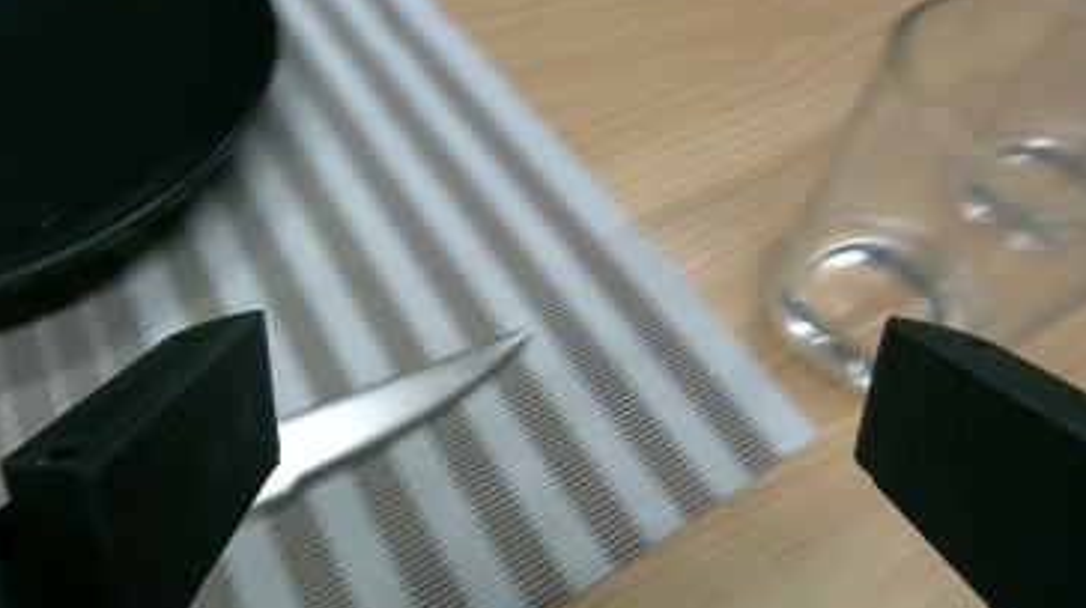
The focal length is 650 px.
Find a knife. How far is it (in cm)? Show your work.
Position in the image: (347, 427)
Edge pixels: (371, 384), (397, 435)
Size in the image = sqrt((397 - 371)**2 + (435 - 384)**2) = 57 px
Real size ~ 1.6 cm
Distance = focal length * real size / size in the image = 650 * 1.6 / 57 = 18.2 cm
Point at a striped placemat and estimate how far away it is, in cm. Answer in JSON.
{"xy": [398, 222], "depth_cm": 21.4}
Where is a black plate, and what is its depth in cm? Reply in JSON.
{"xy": [73, 76], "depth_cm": 23.2}
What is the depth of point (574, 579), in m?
0.155
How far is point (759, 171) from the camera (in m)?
0.236
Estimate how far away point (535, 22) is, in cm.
28.1
